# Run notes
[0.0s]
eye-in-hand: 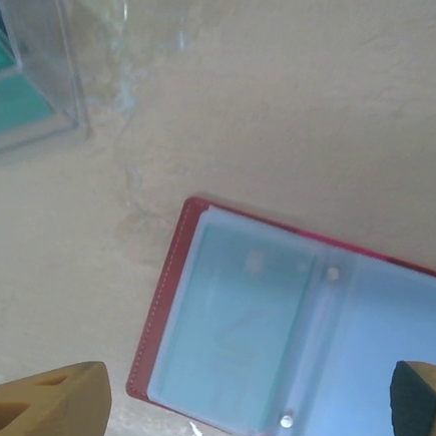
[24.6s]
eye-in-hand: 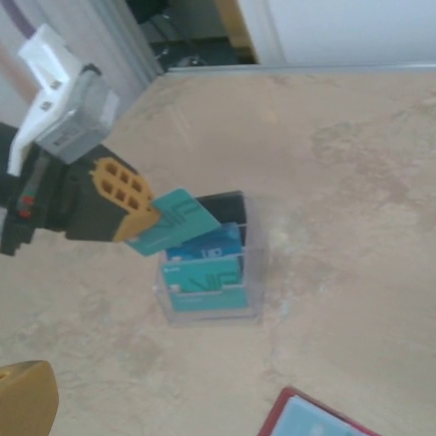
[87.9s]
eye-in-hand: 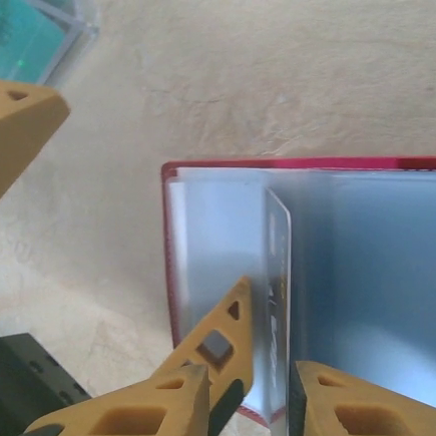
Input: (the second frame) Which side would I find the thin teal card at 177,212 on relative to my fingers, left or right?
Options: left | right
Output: left
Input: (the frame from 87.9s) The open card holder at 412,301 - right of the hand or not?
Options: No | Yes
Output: Yes
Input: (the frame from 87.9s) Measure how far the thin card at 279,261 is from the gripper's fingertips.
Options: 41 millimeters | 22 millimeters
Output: 41 millimeters
